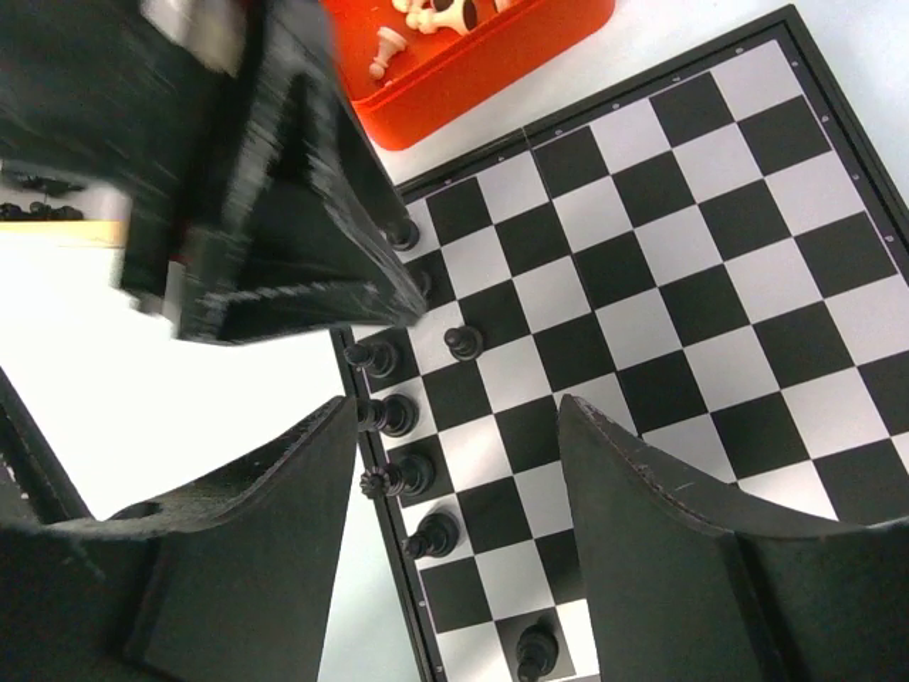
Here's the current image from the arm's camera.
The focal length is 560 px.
### Looking from the bottom of the picture upward, is the black pawn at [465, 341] seen later than the black chessman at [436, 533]?
Yes

### Which side, right or left, should the arm veer to deliberately nudge the board at [676, 255]?
Right

